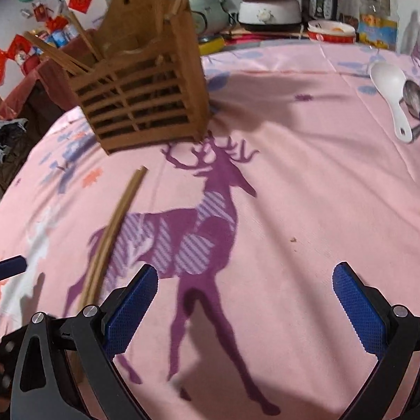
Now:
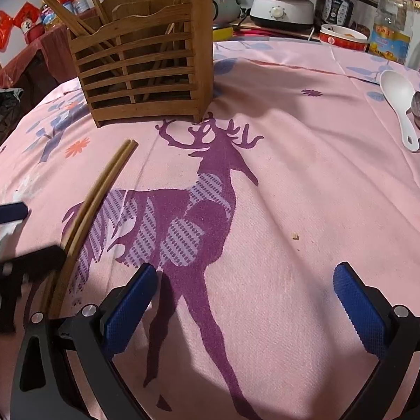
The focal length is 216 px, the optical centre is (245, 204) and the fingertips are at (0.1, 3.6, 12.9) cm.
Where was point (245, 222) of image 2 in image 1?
[247, 233]
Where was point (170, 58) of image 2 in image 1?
[163, 87]
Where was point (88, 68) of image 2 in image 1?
[91, 103]
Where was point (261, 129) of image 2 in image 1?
[256, 143]
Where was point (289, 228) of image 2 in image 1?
[287, 233]
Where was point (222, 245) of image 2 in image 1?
[228, 255]
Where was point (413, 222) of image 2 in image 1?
[406, 215]
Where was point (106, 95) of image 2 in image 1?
[111, 126]
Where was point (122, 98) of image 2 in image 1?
[126, 127]
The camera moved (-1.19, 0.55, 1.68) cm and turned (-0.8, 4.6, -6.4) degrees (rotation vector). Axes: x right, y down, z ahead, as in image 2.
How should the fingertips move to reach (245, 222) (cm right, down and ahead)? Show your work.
In image 1: (247, 233)
Lens distortion: small
Corrected for the turn = (247, 233) rotated by (0.8, -4.6, 6.4) degrees = (227, 229)
Disparity in x = 227 − 245 = -18 px
Pixels from centre = 227 − 245 = -18 px
Depth = (focal length × move right − pixels from centre × move ahead) ÷ disparity = (216 × (-1.19) − (-18) × 1.68) ÷ (-18) = (-257.04 − (-30.24)) ÷ (-18) = -226.8 ÷ (-18) = 12.6 cm
Right of the camera = (x − centre x) × depth ÷ focal length = (245 − 245) × 12.6 ÷ 216 = 0.0 cm
Down from the camera = (y − centre y) × depth ÷ focal length = (222 − 204) × 12.6 ÷ 216 = 1.0 cm
Offset = (right, down, depth) − fingertips = (0.0, 1.0, 12.6) − (0.1, 3.6, 12.9) = (-0.1, -2.6, -0.3) cm
Between the fingers? no
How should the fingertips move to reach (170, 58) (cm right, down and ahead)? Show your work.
In image 1: (163, 87)
Lens distortion: too large to triangulate
Estimated depth ≈ 14.6 cm
Right of the camera ≈ -6.4 cm
Down from the camera ≈ -12.5 cm
Offset = (right, down, depth) − fingertips = (-6.4, -12.5, 14.6) − (0.1, 3.6, 12.9) = (-6.5, -16.1, 1.7) cm
Between the fingers? no
